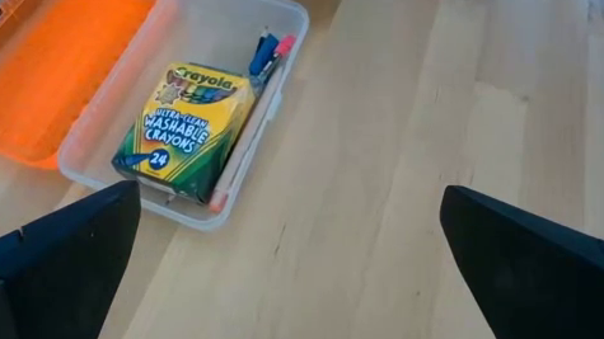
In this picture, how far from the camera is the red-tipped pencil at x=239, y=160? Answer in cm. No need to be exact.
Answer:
31 cm
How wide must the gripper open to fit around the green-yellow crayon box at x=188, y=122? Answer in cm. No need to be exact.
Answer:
8 cm
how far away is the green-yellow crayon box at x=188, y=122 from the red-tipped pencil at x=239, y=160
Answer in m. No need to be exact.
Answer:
0.05 m
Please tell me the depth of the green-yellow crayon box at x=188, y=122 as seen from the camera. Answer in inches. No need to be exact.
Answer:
12 in
